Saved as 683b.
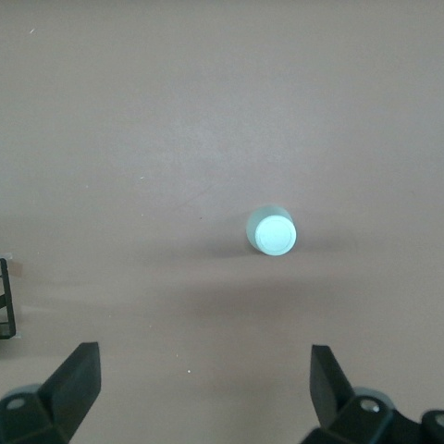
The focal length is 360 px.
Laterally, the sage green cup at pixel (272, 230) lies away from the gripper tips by 0.068 metres to the right.
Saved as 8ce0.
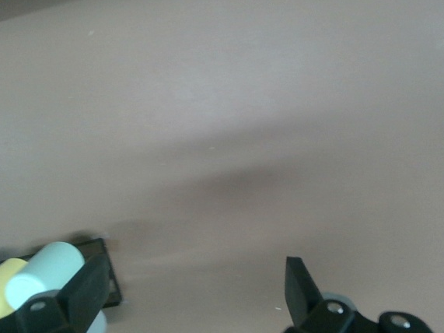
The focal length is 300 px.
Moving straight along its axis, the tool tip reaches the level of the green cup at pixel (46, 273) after 0.232 metres.
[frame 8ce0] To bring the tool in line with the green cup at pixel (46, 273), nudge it left.
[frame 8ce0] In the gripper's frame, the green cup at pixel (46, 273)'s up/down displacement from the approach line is 0.132 metres down.
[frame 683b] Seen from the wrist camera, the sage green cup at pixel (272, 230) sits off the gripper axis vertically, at 0.012 metres up.
